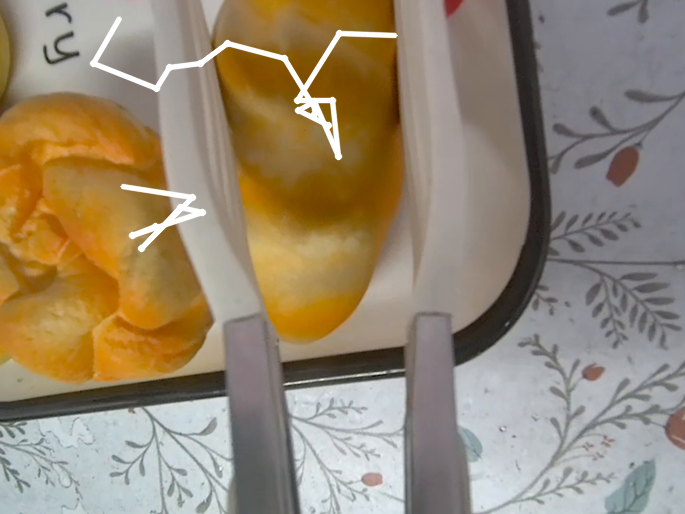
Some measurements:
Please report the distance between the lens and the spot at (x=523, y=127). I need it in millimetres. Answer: Approx. 140 mm.
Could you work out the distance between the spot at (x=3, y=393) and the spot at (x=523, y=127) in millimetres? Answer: Approx. 226 mm.
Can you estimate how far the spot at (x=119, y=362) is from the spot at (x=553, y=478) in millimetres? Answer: Approx. 147 mm.
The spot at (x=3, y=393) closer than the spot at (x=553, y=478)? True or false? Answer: False.
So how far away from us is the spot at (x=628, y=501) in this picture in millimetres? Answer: Approx. 150 mm.
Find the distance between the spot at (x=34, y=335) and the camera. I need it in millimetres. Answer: Approx. 148 mm.
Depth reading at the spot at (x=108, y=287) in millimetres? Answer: Approx. 148 mm.
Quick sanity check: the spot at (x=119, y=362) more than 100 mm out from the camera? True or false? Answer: True.
